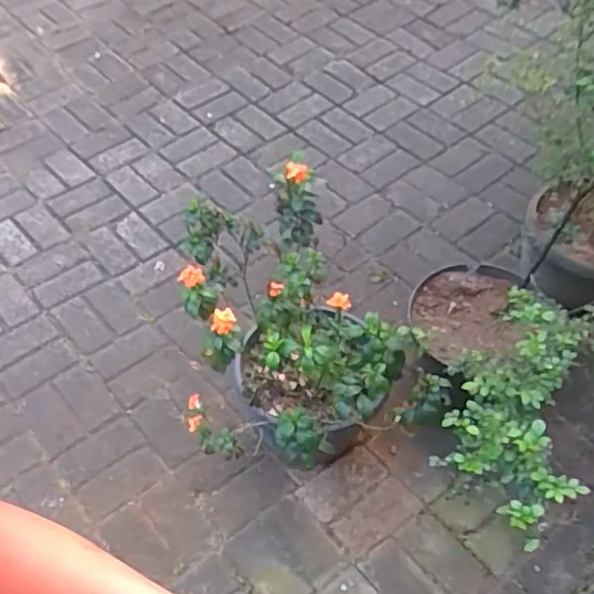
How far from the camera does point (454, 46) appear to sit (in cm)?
261.7

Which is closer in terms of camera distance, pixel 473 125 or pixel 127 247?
pixel 127 247

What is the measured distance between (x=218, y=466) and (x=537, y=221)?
1010mm

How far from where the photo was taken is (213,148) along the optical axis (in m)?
2.28

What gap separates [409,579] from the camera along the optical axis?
1.28 meters

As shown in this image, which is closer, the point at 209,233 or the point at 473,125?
the point at 209,233

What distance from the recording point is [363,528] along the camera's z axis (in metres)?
1.35

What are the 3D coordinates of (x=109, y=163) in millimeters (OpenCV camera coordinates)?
(-654, -451, 2232)

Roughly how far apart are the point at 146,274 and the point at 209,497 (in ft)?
2.45

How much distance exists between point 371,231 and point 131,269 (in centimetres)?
75.5

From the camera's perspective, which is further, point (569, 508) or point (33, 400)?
point (33, 400)

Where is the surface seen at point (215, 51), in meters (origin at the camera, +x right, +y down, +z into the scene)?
(-0.334, -0.960, 2.661)

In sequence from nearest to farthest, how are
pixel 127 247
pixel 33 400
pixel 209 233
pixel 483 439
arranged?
pixel 483 439, pixel 209 233, pixel 33 400, pixel 127 247

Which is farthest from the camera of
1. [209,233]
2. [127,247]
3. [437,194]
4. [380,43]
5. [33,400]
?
[380,43]

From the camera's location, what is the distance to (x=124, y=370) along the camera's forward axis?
5.429 feet

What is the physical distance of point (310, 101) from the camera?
239.3 cm

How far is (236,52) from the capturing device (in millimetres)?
2731

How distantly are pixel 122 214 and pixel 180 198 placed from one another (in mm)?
195

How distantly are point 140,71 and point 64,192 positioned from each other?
69.3 centimetres

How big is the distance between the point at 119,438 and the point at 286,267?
2.417ft

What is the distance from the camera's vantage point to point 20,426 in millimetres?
1490

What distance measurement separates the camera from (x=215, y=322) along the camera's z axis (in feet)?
2.99

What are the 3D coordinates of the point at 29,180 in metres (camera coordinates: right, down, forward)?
(-0.893, -0.379, 2.114)
